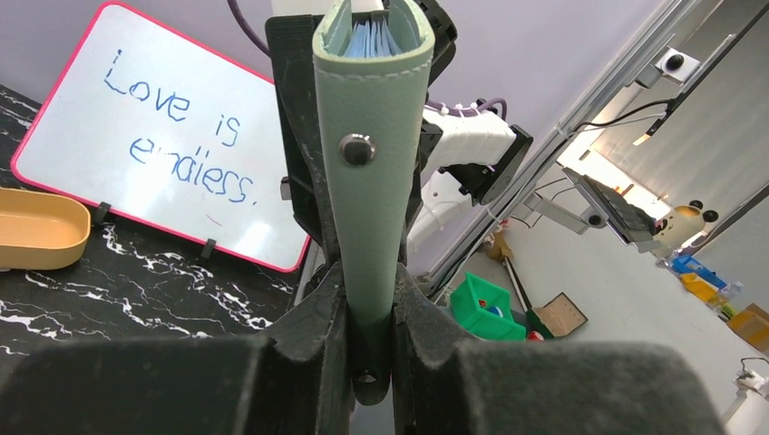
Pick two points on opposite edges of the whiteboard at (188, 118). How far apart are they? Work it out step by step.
Real size ≈ 29.4 cm
Edges: (151, 225), (212, 51)
Size in the image = √((212 − 151)² + (225 − 51)²) = 184 px
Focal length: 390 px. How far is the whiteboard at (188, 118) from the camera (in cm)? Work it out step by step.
Depth = focal length × real size ÷ size in the image = 390 × 29.4 ÷ 184 = 62.3 cm
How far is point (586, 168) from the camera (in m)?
3.666
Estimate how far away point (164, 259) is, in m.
0.580
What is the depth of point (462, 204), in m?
0.560
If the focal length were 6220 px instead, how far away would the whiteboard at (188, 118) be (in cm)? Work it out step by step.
Depth = focal length × real size ÷ size in the image = 6220 × 29.4 ÷ 184 = 993.8 cm
